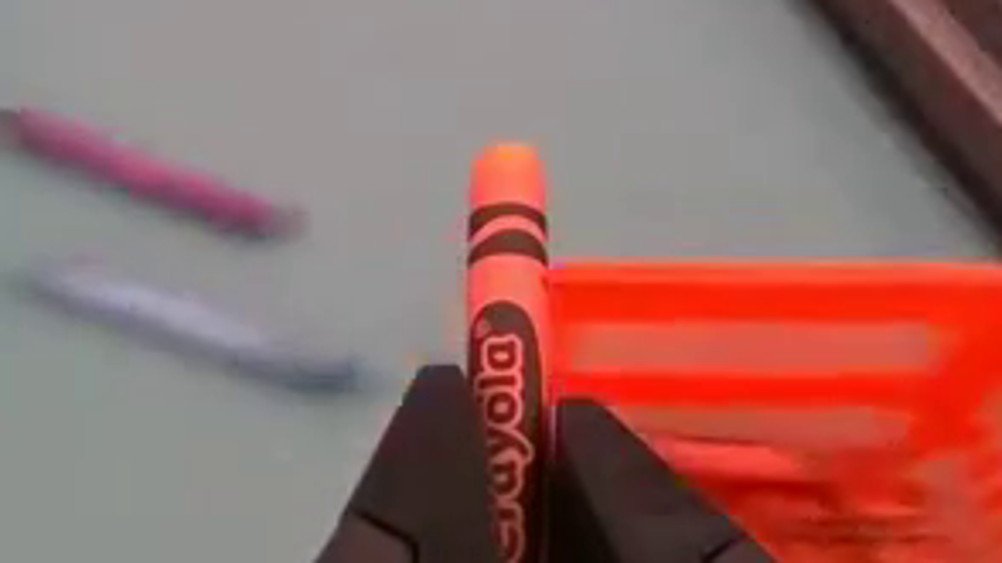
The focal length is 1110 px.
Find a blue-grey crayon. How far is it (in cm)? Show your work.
Location: (192, 325)
Endpoints: (28, 273), (361, 385)
Size in pixels = √((361 − 28)² + (385 − 273)²) = 351 px
True size ≈ 8.6 cm
Depth = focal length × true size / size in pixels = 1110 × 8.6 / 351 = 27.2 cm
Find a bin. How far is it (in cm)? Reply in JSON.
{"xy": [915, 445], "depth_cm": 23.1}
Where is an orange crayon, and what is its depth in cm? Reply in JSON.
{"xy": [502, 274], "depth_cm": 10.9}
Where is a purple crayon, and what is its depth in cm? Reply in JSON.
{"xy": [131, 172], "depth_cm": 28.5}
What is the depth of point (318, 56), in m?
0.32
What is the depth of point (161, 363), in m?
0.25
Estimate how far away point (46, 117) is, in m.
0.30
